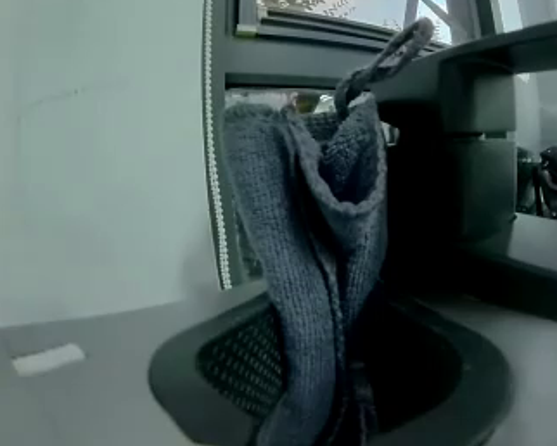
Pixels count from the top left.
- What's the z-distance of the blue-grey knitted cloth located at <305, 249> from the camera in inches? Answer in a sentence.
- The depth is 3.1 inches.
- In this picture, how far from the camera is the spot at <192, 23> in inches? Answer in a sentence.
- It's 4.6 inches away.
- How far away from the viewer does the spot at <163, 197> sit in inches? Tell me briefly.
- Approximately 5.5 inches.
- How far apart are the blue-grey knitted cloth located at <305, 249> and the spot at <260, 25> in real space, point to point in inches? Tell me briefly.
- Straight line: 16.8 inches.
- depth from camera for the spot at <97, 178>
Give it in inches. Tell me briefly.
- Roughly 5.0 inches from the viewpoint.
